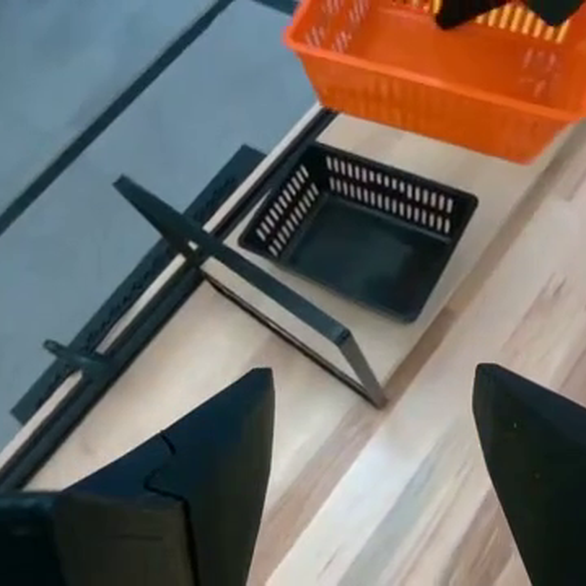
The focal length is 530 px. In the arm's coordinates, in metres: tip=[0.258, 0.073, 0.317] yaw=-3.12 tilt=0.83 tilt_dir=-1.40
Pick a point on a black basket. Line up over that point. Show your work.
Black basket: pixel (360, 225)
Going straight down, the gripper lands at: (410, 517)
Error right in the picture ≈ -0.025 m
Error up in the picture ≈ 0.237 m
Picture right, in the arm's axes = (cos(yaw), sin(yaw)) = (cos(-3.12), sin(-3.12)) = (-1.000, -0.022)
Picture up, in the arm's axes = (-sin(yaw), cos(yaw)) = (0.022, -1.000)
Move = error right × picture right + error up × picture up = -0.025 × (-1.000, -0.022) + 0.237 × (0.022, -1.000) = (0.030, -0.236) m
Goal = tip + move = (0.258, 0.073) + (0.030, -0.236) = (0.288, -0.163) m
Length of the move = √(0.030² + (-0.236)²) = 0.238 m
Already lined up (within 0.02 m)? 0.238 ≥ 0.02, so no
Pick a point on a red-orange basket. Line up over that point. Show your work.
Red-orange basket: pixel (428, 90)
Going straight down, the gripper lands at: (410, 517)
Error right in the picture ≈ 0.029 m
Error up in the picture ≈ 0.186 m
Picture right, in the arm's axes = (cos(yaw), sin(yaw)) = (cos(-3.12), sin(-3.12)) = (-1.000, -0.022)
Picture up, in the arm's axes = (-sin(yaw), cos(yaw)) = (0.022, -1.000)
Move = error right × picture right + error up × picture up = 0.029 × (-1.000, -0.022) + 0.186 × (0.022, -1.000) = (-0.025, -0.187) m
Goal = tip + move = (0.258, 0.073) + (-0.025, -0.187) = (0.233, -0.114) m
Length of the move = √((-0.025)² + (-0.187)²) = 0.189 m
Already lined up (within 0.02 m)? 0.189 ≥ 0.02, so no
